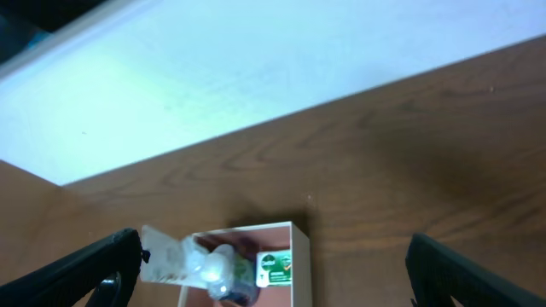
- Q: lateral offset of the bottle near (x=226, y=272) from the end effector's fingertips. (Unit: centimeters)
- Best guess: 6.6 centimeters to the left.
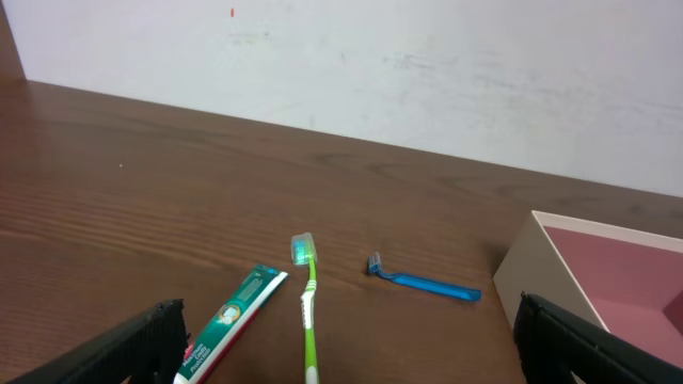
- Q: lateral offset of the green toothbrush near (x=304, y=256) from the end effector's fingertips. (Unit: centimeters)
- Best guess: 3.8 centimeters to the left.
